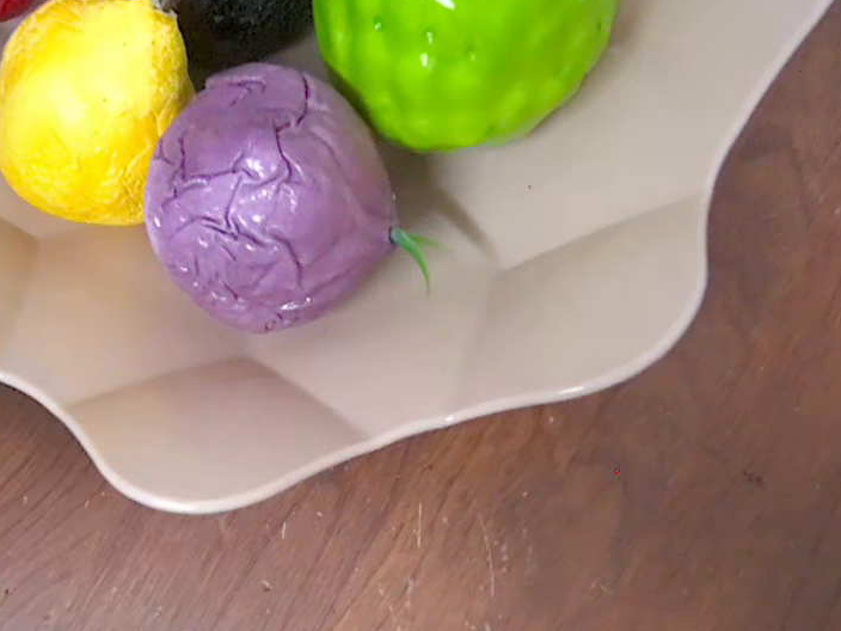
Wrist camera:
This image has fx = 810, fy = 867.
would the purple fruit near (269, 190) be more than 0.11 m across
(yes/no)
no
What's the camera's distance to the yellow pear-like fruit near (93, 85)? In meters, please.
Close to 0.190 m.
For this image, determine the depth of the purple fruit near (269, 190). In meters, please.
Roughly 0.174 m from the viewpoint.
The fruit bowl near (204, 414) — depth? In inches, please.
7.2 in or so.
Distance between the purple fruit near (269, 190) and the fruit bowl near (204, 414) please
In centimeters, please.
Roughly 4.9 cm.
